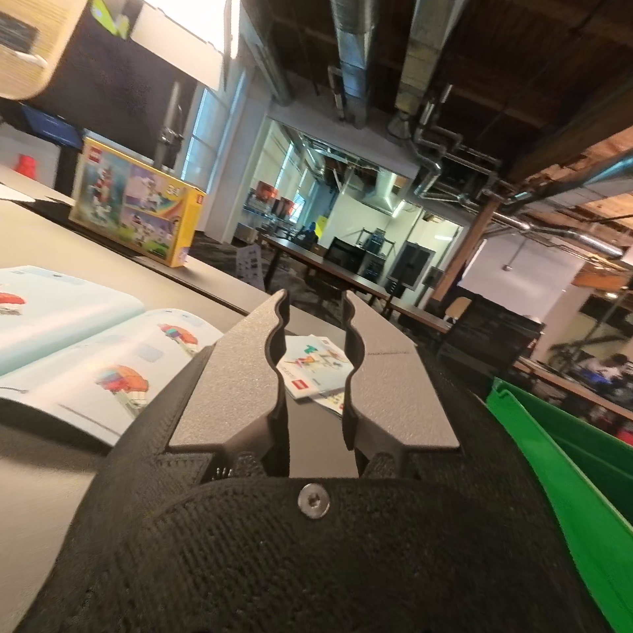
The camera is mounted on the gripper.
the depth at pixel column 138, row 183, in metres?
0.44 m
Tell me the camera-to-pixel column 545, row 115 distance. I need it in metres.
3.11 m
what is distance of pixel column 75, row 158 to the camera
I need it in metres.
1.48 m
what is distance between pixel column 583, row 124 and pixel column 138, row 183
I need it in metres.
4.13 m
